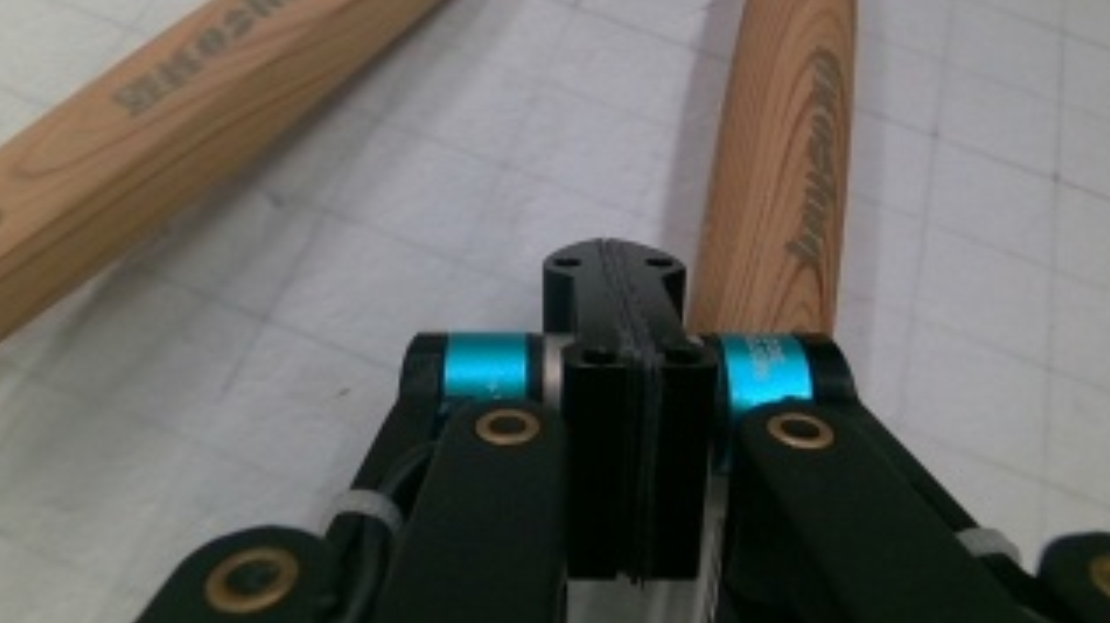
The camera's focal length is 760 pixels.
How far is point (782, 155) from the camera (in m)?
0.113
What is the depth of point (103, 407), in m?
0.106
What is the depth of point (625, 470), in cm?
6.6
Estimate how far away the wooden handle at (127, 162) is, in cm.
9.8
